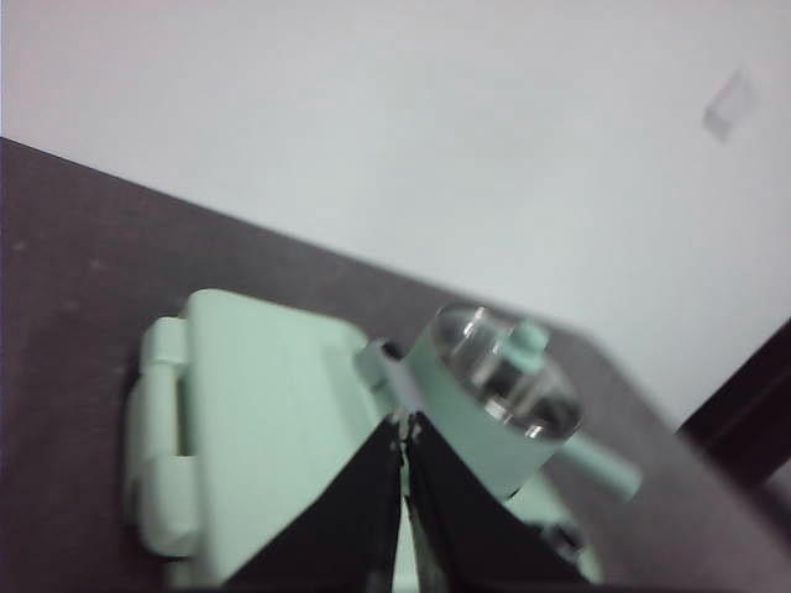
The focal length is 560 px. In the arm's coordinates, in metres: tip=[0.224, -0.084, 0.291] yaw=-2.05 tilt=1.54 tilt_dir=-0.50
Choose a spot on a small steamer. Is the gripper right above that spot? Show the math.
Small steamer: at (494, 407)
Where the gripper would land: below the image
Offset right in the image ≈ 0.144 m
Offset up in the image ≈ 0.252 m
Image right, in the arm's axes = (cos(yaw), sin(yaw)) = (cos(-2.05), sin(-2.05)) = (-0.461, -0.887)
Image up, in the arm's axes = (-sin(yaw), cos(yaw)) = (0.887, -0.461)
Move = offset right × image right + offset up × image up = 0.144 × (-0.461, -0.887) + 0.252 × (0.887, -0.461) = (0.157, -0.244) m
Target = tip + move = (0.224, -0.084) + (0.157, -0.244) = (0.381, -0.328) m
Distance to move = √(0.157² + (-0.244)²) = 0.290 m
Lined up (within 0.02 m)? 0.290 ≥ 0.02, so no
